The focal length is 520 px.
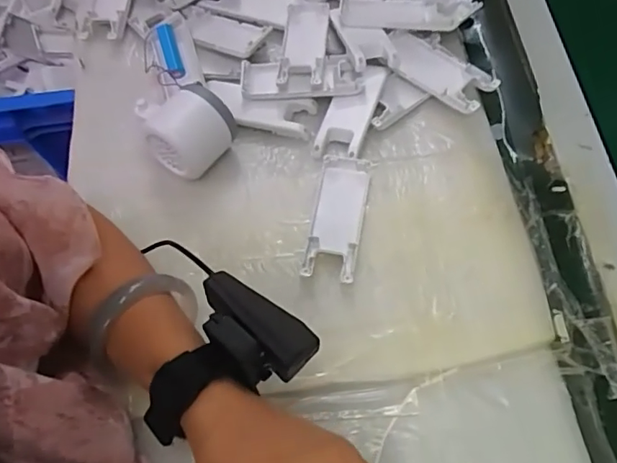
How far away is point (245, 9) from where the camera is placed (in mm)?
500

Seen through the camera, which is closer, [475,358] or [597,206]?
[475,358]

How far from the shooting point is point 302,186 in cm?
41.8

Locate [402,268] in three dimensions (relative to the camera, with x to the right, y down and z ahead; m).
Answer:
(0.069, 0.027, 0.385)

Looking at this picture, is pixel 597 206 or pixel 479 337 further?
pixel 597 206

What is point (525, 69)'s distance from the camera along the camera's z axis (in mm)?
463

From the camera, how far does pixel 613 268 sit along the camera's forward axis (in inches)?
15.49

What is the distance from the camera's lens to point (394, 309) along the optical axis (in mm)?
371

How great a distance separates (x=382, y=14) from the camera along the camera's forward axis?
47.0 centimetres

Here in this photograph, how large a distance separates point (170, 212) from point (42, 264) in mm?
127

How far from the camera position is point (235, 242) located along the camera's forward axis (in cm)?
39.4

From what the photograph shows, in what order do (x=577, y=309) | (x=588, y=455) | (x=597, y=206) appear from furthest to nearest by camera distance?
(x=597, y=206), (x=577, y=309), (x=588, y=455)

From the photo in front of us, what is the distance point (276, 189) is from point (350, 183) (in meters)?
0.060

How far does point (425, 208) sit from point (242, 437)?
0.234 metres

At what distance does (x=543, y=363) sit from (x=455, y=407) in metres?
0.069

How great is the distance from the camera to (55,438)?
253mm

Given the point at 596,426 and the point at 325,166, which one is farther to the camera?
the point at 325,166

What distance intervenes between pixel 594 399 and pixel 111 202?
381 mm

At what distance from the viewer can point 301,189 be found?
41.7cm

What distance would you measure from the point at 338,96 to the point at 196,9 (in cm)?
17.3

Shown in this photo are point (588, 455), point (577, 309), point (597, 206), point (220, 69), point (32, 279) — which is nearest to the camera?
point (32, 279)

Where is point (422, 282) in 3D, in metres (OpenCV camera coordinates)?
(0.083, 0.037, 0.379)

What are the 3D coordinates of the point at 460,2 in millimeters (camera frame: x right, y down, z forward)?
(136, -205, 474)
